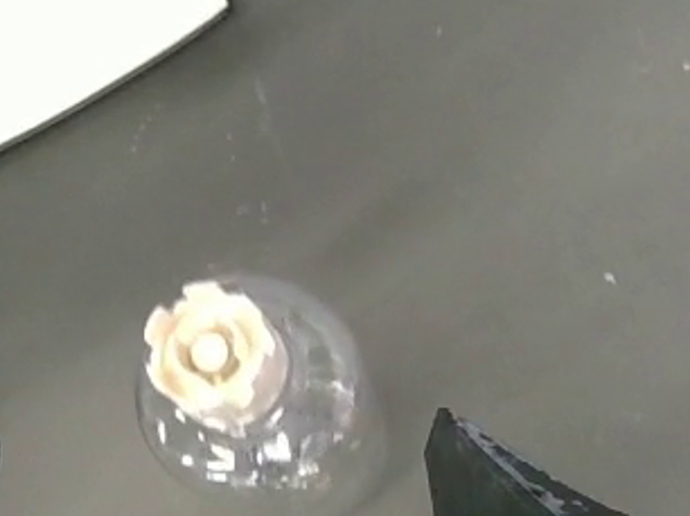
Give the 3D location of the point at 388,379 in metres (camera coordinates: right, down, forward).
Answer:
(0.019, 0.054, 0.390)

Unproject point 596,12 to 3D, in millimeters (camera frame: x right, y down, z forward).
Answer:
(116, -115, 439)

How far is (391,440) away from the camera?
0.381 m

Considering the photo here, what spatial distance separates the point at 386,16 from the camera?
0.450 meters

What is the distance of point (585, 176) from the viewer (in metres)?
0.412

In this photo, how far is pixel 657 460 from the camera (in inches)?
14.53

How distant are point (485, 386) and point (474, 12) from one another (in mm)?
184

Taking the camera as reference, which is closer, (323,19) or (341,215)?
(341,215)

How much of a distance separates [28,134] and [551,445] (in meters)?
0.287

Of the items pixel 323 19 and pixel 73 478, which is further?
pixel 323 19

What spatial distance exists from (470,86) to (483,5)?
4.4 centimetres

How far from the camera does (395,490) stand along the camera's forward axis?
0.374 metres

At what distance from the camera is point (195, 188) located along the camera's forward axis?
430 mm

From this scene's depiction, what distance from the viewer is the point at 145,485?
384 millimetres

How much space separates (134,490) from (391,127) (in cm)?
20.7

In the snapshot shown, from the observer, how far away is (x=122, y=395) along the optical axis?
39.9cm

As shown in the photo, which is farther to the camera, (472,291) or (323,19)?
(323,19)
